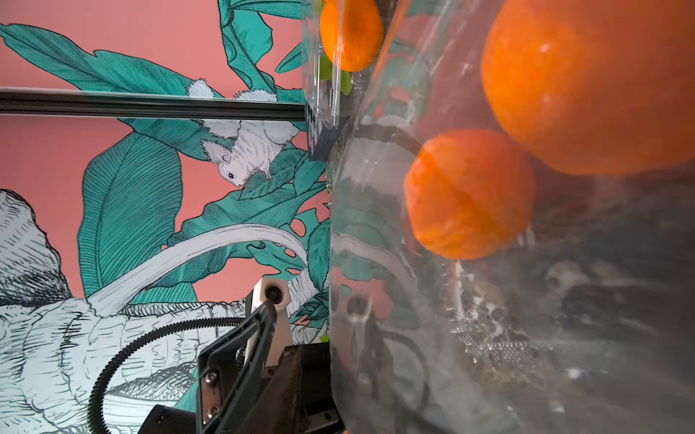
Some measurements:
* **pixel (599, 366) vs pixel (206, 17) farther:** Pixel (206, 17)
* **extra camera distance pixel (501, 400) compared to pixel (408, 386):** 6.8 centimetres
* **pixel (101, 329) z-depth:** 49.4 centimetres
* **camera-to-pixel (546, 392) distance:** 11.8 centimetres
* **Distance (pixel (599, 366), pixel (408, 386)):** 8.7 centimetres
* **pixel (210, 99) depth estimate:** 59.1 centimetres
